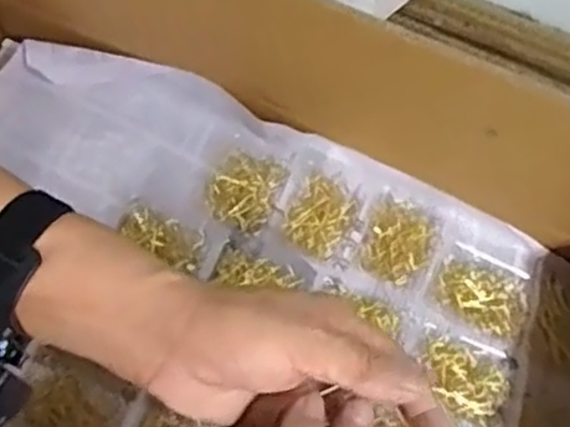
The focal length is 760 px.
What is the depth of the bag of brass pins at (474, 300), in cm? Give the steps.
Edge pixels: (436, 275), (524, 321)
True size ≈ 7.9 cm
Size in the image = √((524 − 436)² + (321 − 275)²) = 99 px
Distance = focal length × true size / size in the image = 760 × 7.9 / 99 = 60.6 cm
